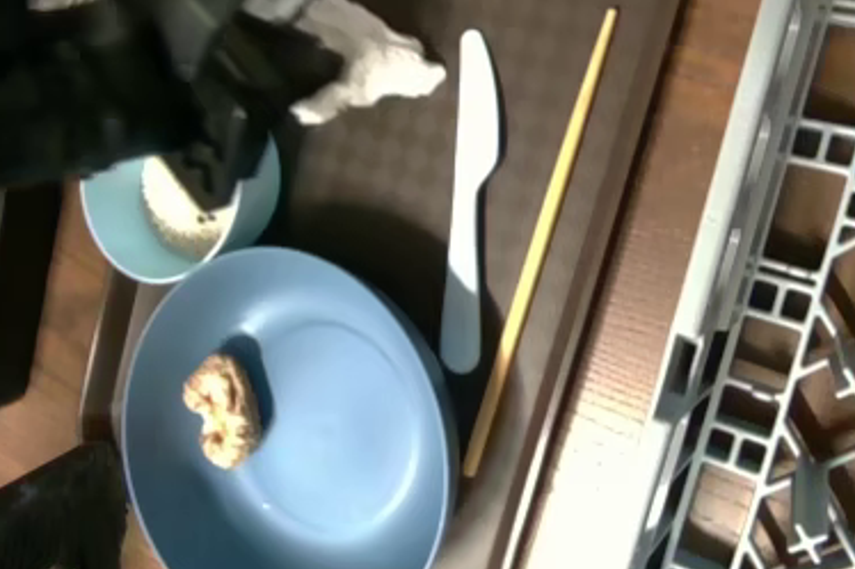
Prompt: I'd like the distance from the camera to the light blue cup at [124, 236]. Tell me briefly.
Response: I'd estimate 0.42 metres.

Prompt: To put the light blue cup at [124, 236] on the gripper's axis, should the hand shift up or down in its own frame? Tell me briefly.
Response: Move down.

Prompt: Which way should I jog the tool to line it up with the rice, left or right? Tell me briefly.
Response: Left, that's it.

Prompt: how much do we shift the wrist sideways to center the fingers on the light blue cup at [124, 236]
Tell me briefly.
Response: Just about 0.22 metres to the left.

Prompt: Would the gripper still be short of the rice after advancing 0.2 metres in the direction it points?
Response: Yes

